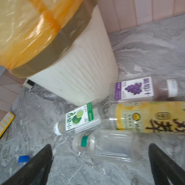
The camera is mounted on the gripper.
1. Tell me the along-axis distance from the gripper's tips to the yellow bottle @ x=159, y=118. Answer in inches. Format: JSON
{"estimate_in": 3.4}
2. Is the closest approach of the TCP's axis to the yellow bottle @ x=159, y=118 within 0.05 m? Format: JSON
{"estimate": false}
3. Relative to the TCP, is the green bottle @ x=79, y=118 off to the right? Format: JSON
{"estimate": false}
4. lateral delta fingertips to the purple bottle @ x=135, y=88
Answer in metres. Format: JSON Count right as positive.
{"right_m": 0.093}
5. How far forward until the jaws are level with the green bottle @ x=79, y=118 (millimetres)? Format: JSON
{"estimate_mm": 170}
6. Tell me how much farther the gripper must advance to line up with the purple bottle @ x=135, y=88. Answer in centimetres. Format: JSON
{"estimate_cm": 17.5}
